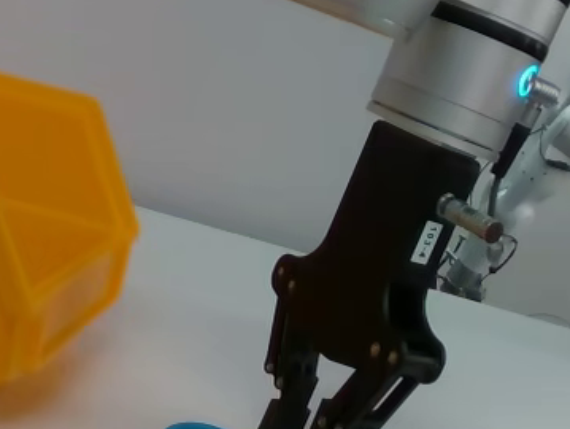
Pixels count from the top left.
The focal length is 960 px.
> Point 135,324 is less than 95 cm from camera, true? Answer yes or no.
yes
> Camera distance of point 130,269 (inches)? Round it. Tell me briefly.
The z-distance from the camera to point 130,269 is 24 in.
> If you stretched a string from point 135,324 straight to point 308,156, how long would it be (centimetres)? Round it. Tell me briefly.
The vector from point 135,324 to point 308,156 has a length of 30 cm.
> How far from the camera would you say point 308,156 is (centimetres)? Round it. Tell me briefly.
From the lens, point 308,156 is about 79 cm away.
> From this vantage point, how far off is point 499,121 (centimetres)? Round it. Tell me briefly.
The estimated depth of point 499,121 from the camera is 36 cm.
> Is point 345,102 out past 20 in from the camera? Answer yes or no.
yes
